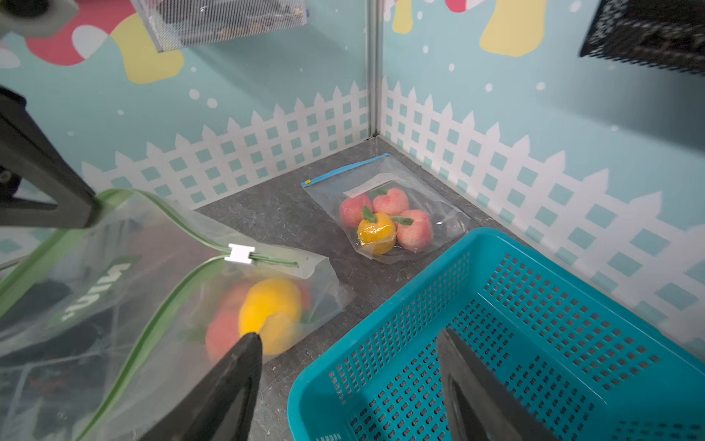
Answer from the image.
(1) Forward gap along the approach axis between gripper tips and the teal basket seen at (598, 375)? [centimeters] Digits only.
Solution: 13.2
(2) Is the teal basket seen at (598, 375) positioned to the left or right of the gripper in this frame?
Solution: right
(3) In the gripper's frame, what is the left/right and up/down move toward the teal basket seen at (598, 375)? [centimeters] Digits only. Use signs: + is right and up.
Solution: 31.4, -22.0
